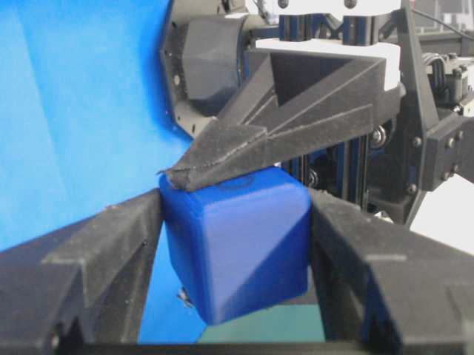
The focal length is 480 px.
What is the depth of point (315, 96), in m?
0.163
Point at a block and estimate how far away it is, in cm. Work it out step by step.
Location: (237, 245)
Edge pixels: (233, 178), (245, 314)
Size in the image = sqrt((245 - 233)^2 + (314 - 178)^2) = 137 px
Physical size ≈ 3.9 cm
Distance from the camera = focal length * physical size / size in the image = 480 * 3.9 / 137 = 13.7 cm
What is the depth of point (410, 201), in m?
0.224
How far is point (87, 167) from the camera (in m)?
0.452
